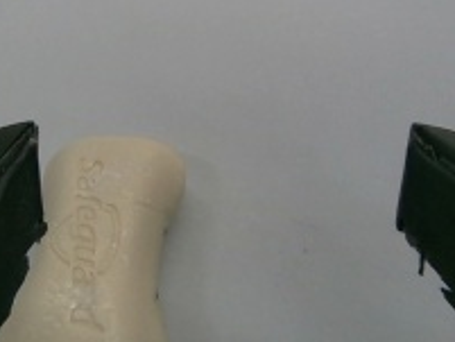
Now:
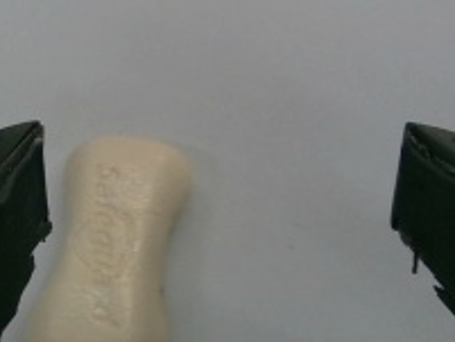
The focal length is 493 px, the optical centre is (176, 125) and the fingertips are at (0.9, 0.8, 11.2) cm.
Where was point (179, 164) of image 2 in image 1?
[172, 159]
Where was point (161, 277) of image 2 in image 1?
[156, 281]
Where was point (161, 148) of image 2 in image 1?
[152, 145]
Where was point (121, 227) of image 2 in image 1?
[105, 220]
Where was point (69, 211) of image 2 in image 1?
[51, 207]
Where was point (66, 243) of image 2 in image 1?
[44, 241]
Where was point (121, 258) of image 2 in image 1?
[106, 252]
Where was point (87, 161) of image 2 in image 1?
[70, 156]
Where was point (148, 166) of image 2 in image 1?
[136, 158]
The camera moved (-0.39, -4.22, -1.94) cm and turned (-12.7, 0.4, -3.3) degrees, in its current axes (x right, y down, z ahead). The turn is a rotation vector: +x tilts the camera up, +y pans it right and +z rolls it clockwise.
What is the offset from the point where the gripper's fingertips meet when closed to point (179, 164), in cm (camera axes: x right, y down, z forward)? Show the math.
Same point in image 1: (172, 159)
Lens distortion: small
Without the rotation = (172, 159) rotated by (12.7, -0.4, 3.3) degrees = (170, 49)
Disparity in y = 49 − 164 = -115 px
Pixels from centre = 49 − 125 = -76 px
Depth = (focal length × move down − pixels from centre × move ahead) / disparity = (493 × (-4.22) − (-76) × (-1.94)) / (-115) = (-2080.46 − 147.44) / (-115) = -2227.9 / (-115) = 19.4 cm
Right of the camera = (x − centre x) × depth / focal length = (179 − 176) × 19.4 / 493 = 0.1 cm
Down from the camera = (y − centre y) × depth / focal length = (164 − 125) × 19.4 / 493 = 1.5 cm
From the fingertips = (right, down, depth) − fingertips = (0.1, 1.5, 19.4) − (0.9, 0.8, 11.2) = (-0.8, 0.7, 8.2) cm
Between the fingers? no
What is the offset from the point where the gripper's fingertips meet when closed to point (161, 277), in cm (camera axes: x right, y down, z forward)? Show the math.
Same point in image 1: (156, 281)
Lens distortion: small
Without the rotation = (156, 281) rotated by (12.7, -0.4, 3.3) degrees = (148, 166)
Disparity in y = 166 − 277 = -111 px
Pixels from centre = 166 − 125 = 41 px
Depth = (focal length × move down − pixels from centre × move ahead) / disparity = (493 × (-4.22) − 41 × (-1.94)) / (-111) = (-2080.46 − (-79.54)) / (-111) = -2000.92 / (-111) = 18.0 cm
Right of the camera = (x − centre x) × depth / focal length = (161 − 176) × 18.0 / 493 = -0.5 cm
Down from the camera = (y − centre y) × depth / focal length = (277 − 125) × 18.0 / 493 = 5.5 cm
From the fingertips = (right, down, depth) − fingertips = (-0.5, 5.5, 18.0) − (0.9, 0.8, 11.2) = (-1.4, 4.7, 6.8) cm
Between the fingers? no
